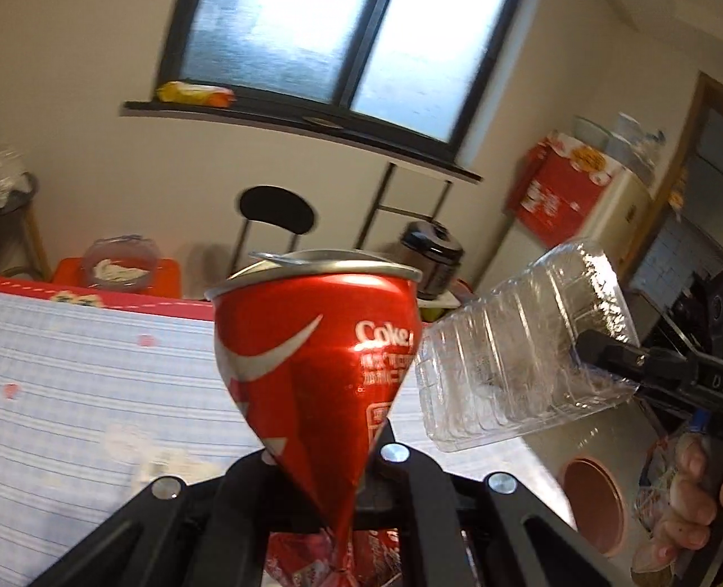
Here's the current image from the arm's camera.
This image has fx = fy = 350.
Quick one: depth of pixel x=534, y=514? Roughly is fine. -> Around 0.06 m.
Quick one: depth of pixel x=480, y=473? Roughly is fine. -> Around 0.45 m.
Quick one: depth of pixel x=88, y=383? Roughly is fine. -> Around 0.34 m.
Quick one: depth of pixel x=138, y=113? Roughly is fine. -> Around 0.88 m.
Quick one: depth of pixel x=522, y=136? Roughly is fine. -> Around 1.56 m.
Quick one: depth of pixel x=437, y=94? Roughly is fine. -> Around 1.44 m.
